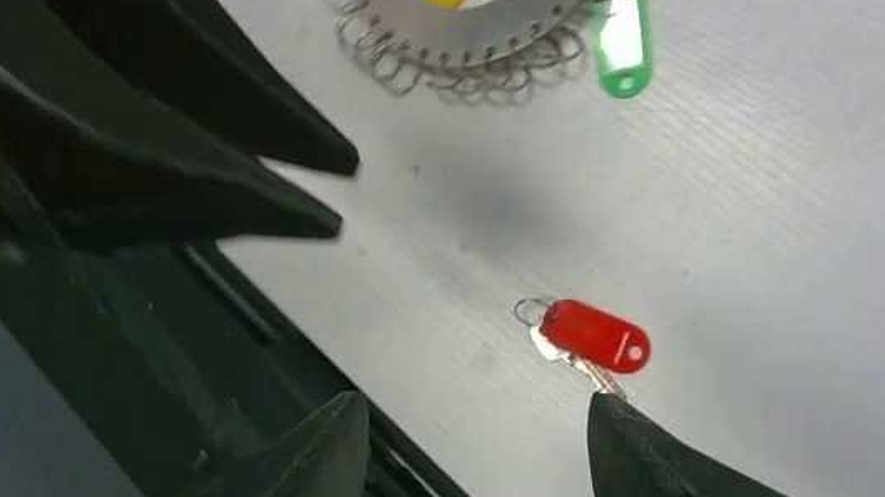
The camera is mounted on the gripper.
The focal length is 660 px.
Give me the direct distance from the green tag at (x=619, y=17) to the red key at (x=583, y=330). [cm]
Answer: 13.4cm
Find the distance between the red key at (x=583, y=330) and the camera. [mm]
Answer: 288mm
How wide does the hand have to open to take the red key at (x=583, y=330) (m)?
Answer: 0.021m
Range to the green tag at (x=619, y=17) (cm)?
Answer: 27.9cm
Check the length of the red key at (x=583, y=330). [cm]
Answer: 4.8cm
